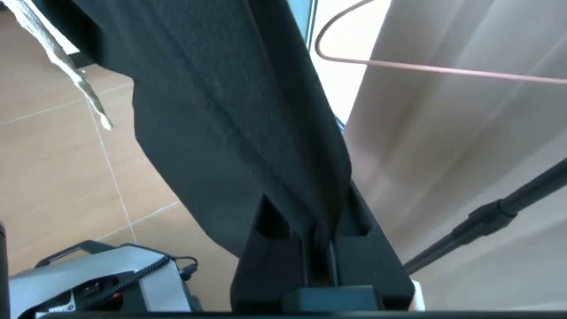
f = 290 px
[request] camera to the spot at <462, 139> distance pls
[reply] Around 0.667m.
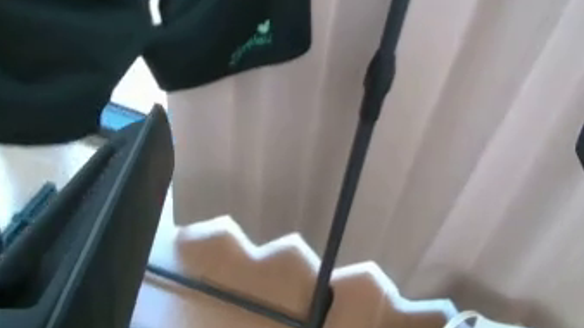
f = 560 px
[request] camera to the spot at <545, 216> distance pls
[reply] Around 1.008m.
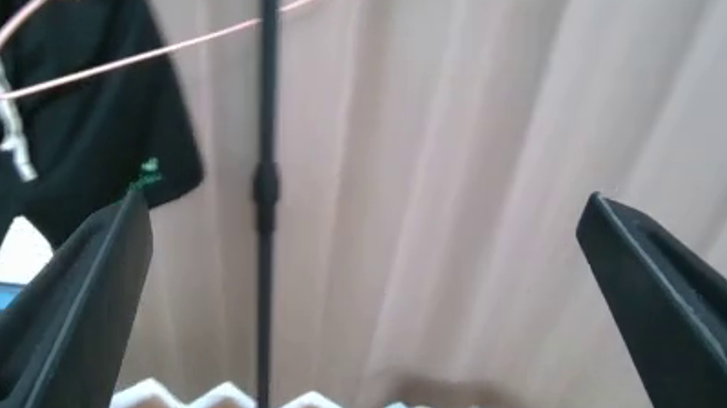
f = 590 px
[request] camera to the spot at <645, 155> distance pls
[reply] Around 0.920m.
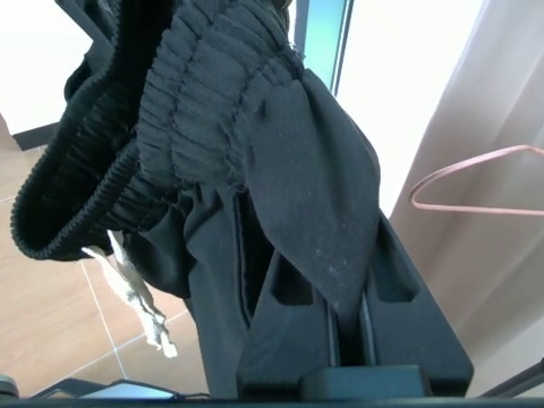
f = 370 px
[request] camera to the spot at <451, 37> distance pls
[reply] Around 0.625m.
